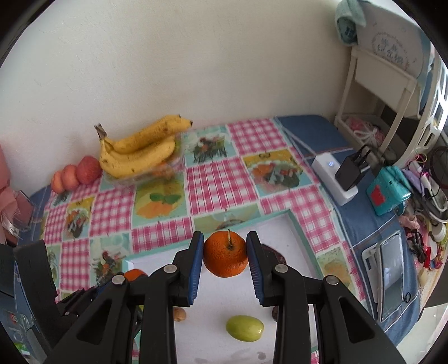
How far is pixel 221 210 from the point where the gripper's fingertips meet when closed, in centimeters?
16.5

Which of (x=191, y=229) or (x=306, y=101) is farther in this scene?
(x=306, y=101)

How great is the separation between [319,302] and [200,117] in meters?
0.44

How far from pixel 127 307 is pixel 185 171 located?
32.2cm

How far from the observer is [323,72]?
13.40 inches

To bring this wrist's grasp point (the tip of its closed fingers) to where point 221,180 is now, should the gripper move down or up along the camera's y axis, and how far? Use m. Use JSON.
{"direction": "up", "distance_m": 0.060}

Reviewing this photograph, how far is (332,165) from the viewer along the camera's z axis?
0.30m

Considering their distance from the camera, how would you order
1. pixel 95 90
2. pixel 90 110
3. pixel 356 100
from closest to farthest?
pixel 95 90 < pixel 90 110 < pixel 356 100

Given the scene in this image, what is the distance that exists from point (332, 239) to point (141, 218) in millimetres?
353

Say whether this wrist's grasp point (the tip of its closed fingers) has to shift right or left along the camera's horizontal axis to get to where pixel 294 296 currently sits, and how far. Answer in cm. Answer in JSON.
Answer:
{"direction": "right", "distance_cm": 2.8}

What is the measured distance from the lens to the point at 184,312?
0.652 feet

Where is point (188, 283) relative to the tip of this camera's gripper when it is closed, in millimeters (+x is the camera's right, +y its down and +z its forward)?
(-17, 5, -59)

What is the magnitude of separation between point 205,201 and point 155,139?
16.0cm

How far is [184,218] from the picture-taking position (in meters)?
0.29

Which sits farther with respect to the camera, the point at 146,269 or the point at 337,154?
the point at 337,154

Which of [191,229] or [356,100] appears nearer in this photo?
[191,229]

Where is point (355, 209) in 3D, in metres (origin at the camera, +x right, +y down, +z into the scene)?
(0.266, 0.035, 0.271)

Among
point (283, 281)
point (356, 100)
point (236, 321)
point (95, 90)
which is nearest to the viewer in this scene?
point (283, 281)

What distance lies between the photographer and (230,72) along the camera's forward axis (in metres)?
0.33

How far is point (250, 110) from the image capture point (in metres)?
0.42

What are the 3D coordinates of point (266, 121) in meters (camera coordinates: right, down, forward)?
(0.118, -0.192, 0.427)

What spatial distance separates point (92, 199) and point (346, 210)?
1.869 ft

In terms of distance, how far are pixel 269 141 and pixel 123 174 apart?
33.1 centimetres

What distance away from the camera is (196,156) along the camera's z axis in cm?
38.4

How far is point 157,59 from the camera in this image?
266 millimetres

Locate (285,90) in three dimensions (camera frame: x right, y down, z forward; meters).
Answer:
(0.167, -0.276, 0.384)

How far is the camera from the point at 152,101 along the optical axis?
0.34m
